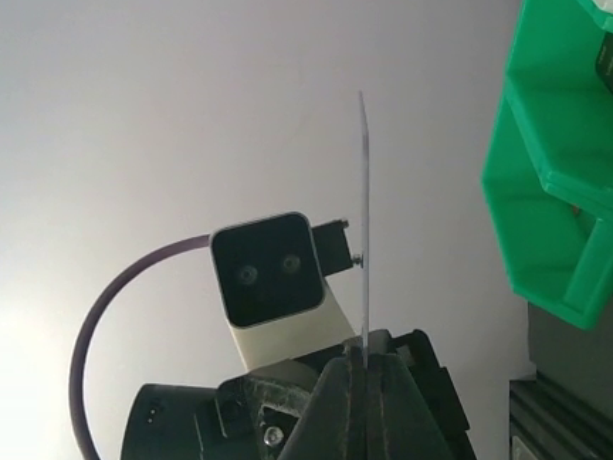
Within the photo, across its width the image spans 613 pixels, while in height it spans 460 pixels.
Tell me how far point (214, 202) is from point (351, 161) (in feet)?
0.603

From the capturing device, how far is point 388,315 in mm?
715

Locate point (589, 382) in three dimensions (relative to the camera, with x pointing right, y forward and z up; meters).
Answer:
(0.252, 0.484, -0.136)

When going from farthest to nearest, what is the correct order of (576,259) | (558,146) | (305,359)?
1. (576,259)
2. (558,146)
3. (305,359)

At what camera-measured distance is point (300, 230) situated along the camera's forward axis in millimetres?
236

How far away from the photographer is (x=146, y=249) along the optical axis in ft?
2.396

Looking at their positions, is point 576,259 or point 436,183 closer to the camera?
point 576,259

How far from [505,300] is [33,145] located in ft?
2.103

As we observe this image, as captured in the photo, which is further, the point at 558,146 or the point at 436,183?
the point at 436,183

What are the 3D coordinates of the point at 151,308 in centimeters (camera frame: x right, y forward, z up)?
(-19.2, 71.5, -9.7)

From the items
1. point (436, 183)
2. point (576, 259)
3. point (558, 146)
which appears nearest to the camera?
point (558, 146)

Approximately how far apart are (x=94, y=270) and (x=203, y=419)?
555 mm

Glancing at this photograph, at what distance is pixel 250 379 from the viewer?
214mm

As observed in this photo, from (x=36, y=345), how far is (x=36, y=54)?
374mm

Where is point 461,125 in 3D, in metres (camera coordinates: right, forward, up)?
(0.204, 0.709, 0.137)

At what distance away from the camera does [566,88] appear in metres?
0.435

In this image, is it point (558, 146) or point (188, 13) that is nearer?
point (558, 146)

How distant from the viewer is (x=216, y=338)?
2.333ft

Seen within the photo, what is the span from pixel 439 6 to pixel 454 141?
183mm

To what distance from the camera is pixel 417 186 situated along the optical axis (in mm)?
712

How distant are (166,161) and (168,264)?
0.439 feet

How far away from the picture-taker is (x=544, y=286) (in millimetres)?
445

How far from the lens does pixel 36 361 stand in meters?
0.730
